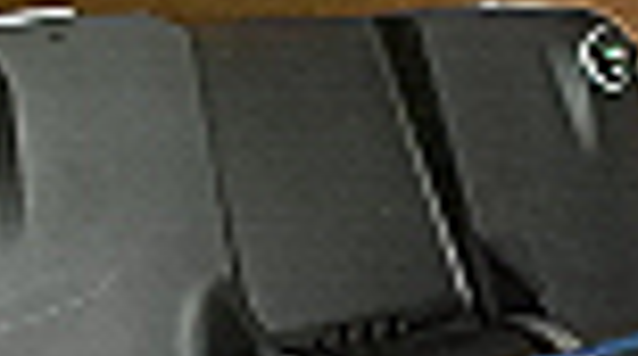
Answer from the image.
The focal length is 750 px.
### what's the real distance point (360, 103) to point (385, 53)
approx. 0.054m

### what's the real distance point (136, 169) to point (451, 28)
approx. 0.285m

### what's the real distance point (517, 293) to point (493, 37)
approx. 0.205m

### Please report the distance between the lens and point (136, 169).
approx. 0.470m

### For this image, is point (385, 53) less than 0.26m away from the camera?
no

